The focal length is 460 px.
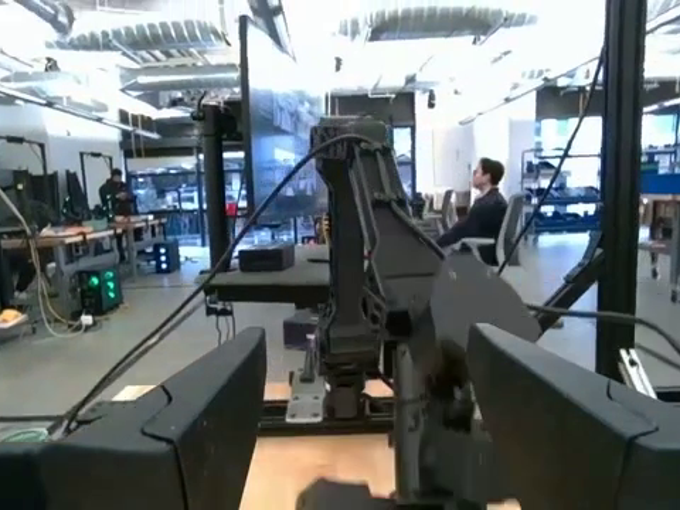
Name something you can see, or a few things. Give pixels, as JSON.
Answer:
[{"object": "seated person", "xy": [476, 213]}]

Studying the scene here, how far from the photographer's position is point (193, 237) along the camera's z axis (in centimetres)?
549.1

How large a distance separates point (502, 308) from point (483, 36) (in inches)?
182.58

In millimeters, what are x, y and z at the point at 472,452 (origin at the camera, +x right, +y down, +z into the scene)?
(75, 112, 262)

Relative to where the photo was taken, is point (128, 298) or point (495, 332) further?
point (128, 298)

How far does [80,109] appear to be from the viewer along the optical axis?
16.244ft

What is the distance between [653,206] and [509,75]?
2008 mm

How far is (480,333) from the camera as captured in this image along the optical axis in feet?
0.336

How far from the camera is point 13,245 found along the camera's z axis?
365.9 cm

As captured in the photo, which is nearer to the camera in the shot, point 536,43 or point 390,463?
point 390,463

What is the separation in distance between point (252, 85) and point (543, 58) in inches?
194.62

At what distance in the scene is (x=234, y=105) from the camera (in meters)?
1.075

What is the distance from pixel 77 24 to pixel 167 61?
0.997 m

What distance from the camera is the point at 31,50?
406.1cm

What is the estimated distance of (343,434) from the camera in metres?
0.615

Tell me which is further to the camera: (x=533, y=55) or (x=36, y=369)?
(x=533, y=55)

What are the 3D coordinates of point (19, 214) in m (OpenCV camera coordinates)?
(-2.642, -0.332, 3.642)

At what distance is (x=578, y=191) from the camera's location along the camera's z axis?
4.890 m
